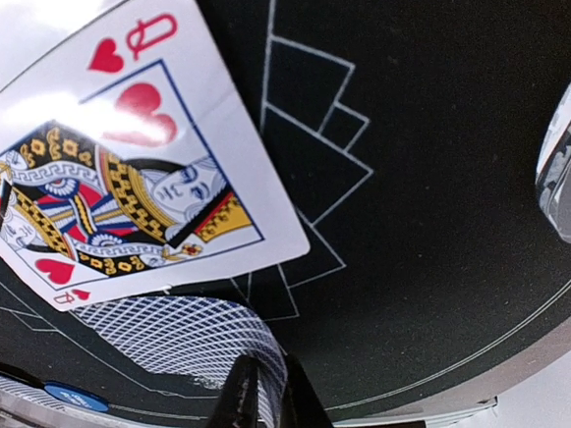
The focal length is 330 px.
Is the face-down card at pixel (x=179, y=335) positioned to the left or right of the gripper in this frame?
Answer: left
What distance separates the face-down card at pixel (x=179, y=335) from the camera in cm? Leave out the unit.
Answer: 10.1
